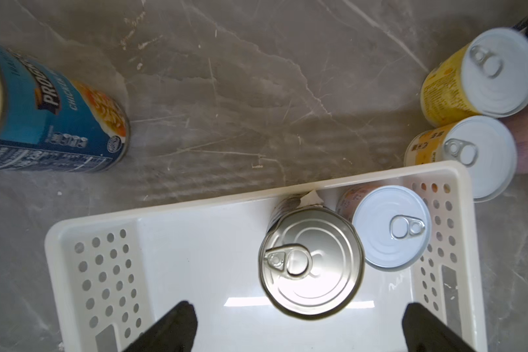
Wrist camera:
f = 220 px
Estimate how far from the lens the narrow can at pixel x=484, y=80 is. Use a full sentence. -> In camera coordinates, the narrow can at pixel x=484, y=80 has a depth of 0.203 meters.
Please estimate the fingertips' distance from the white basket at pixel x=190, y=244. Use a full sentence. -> From the fingertips, the distance to the white basket at pixel x=190, y=244 comes to 0.196 meters.
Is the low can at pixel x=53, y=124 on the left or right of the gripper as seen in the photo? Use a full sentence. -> To line up with the low can at pixel x=53, y=124, the gripper must shift left.
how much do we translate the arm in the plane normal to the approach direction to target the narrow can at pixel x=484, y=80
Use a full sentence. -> Lining the jaws up with the narrow can at pixel x=484, y=80 requires a translation of 0.175 meters to the right and 0.081 meters up.
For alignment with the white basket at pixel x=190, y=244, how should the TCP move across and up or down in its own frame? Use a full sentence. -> The in-plane displacement from the gripper axis to the white basket at pixel x=190, y=244 amounts to 0.120 meters to the left and 0.077 meters down.
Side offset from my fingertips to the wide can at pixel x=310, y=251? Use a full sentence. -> Seen from the wrist camera, the wide can at pixel x=310, y=251 is offset from the fingertips by 0.010 meters to the right.
